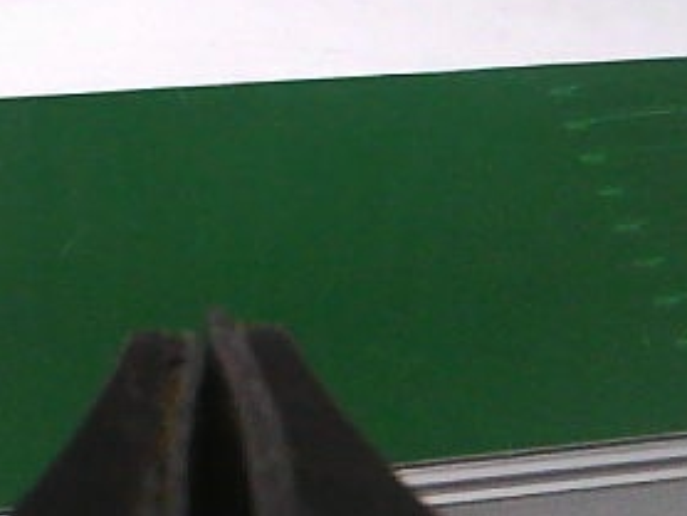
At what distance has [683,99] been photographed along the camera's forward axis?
0.439 metres

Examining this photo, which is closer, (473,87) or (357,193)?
(357,193)

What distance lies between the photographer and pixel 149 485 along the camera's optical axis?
0.274 ft

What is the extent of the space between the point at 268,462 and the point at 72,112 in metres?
0.323

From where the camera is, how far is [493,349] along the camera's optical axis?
0.360 meters

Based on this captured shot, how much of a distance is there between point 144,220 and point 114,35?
17.9cm

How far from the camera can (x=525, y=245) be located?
1.265ft

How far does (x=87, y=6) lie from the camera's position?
53.1cm

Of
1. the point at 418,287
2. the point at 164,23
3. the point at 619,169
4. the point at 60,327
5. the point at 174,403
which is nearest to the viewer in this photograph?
the point at 174,403

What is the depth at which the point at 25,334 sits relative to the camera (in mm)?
338

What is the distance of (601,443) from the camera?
348mm

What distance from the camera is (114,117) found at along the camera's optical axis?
1.294 ft

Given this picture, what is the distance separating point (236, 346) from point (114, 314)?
24.6 centimetres

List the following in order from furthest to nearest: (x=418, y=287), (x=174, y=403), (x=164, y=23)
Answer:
(x=164, y=23) → (x=418, y=287) → (x=174, y=403)

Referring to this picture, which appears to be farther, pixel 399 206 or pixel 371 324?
pixel 399 206

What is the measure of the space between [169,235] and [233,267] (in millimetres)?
23

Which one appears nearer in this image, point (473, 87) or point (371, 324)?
point (371, 324)

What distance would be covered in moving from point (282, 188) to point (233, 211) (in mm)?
19

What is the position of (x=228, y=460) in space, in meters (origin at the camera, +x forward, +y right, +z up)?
(0.104, -0.010, -0.017)

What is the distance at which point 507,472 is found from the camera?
34.2 centimetres

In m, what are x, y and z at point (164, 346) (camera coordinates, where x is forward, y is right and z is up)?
(0.108, -0.016, -0.008)

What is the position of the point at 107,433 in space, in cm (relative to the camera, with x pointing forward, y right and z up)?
(9.1, -1.8, -1.3)

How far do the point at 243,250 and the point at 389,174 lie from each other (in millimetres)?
59
